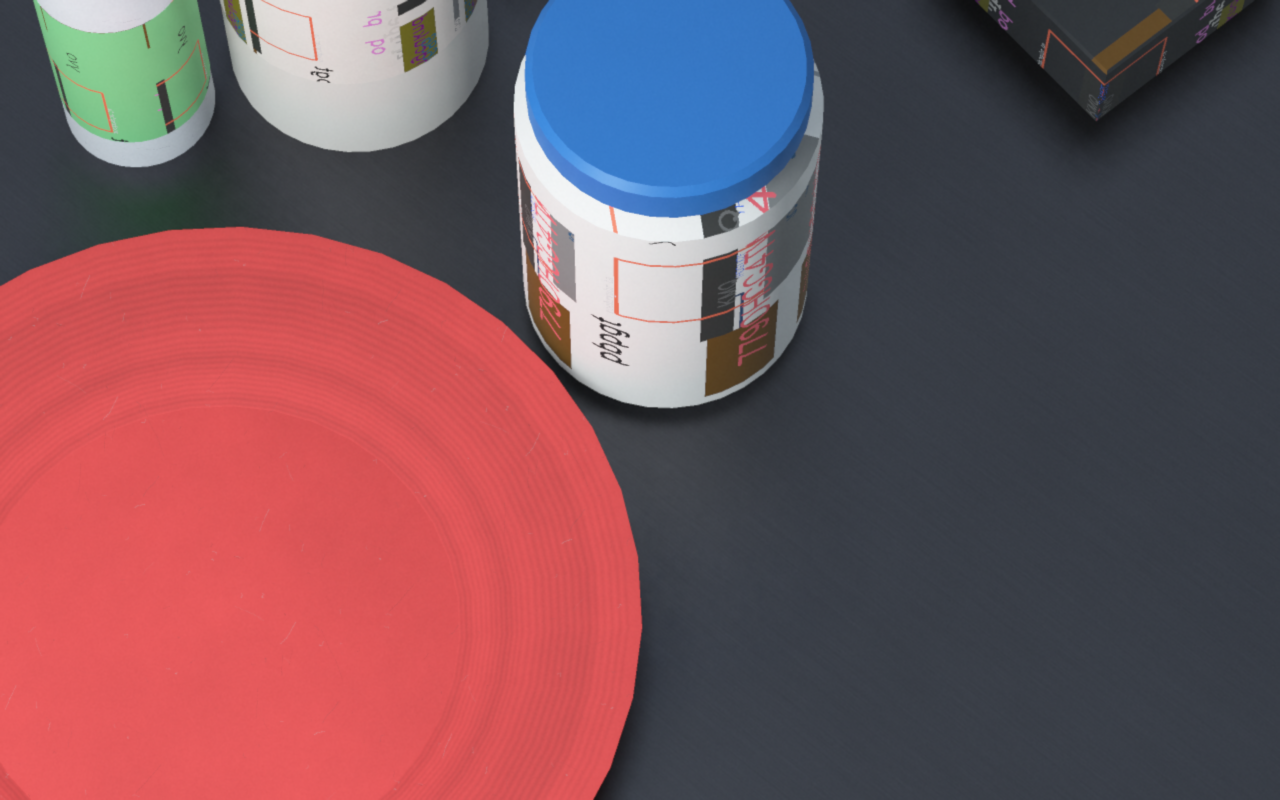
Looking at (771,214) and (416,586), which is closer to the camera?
(771,214)

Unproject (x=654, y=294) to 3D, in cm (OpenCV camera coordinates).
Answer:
(0.4, -2.8, 99.9)

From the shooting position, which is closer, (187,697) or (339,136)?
(187,697)

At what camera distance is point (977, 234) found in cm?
109.3

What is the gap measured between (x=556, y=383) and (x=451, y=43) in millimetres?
102

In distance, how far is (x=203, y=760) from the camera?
102.2 centimetres

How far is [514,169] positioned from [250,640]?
162 millimetres

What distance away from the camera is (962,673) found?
1037mm

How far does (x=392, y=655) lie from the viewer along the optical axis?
103.5cm

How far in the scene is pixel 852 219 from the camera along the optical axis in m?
1.095

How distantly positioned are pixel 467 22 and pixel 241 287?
0.322 ft

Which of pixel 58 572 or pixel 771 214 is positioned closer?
pixel 771 214

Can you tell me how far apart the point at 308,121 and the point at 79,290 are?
0.082 m

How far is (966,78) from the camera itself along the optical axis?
1114 mm

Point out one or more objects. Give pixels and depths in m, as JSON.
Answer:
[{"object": "jar", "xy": [667, 191], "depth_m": 0.955}]

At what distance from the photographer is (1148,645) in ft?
3.414

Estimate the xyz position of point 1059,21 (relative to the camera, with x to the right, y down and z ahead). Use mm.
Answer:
(120, -108, 1089)

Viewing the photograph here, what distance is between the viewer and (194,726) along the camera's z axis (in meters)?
1.026
